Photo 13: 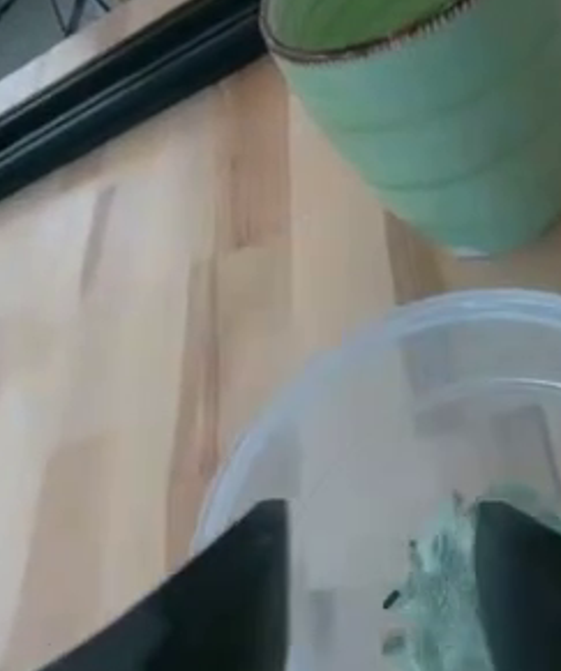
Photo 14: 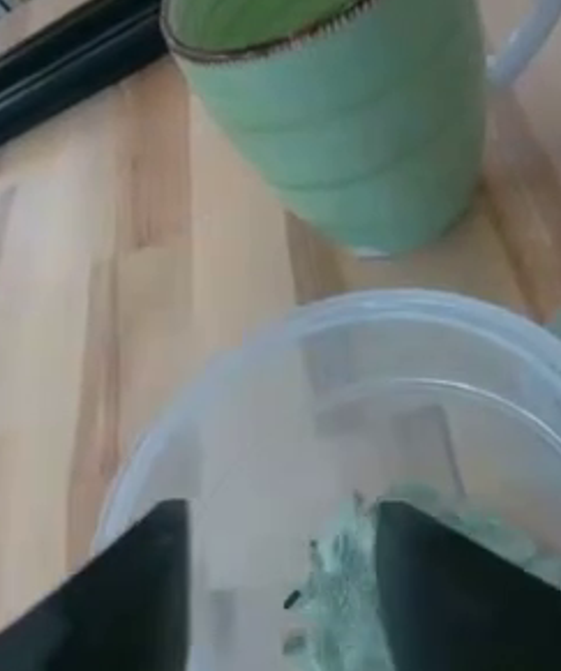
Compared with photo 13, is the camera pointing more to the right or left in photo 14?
right
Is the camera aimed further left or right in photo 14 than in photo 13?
right
